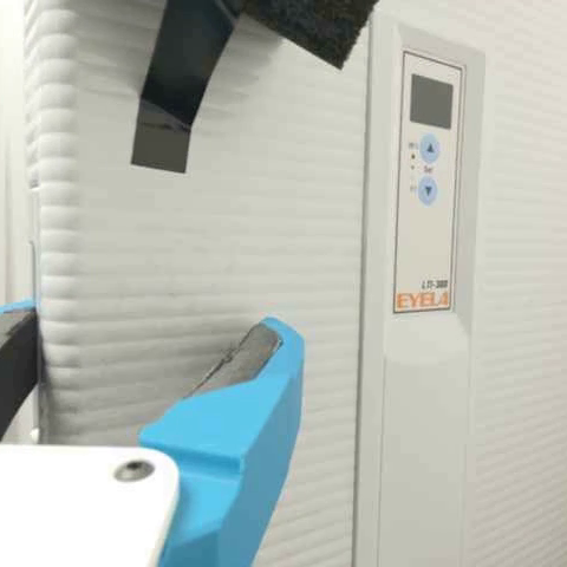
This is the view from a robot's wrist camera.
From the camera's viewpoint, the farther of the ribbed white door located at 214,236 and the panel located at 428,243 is the panel.
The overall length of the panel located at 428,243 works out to 10.2 centimetres.
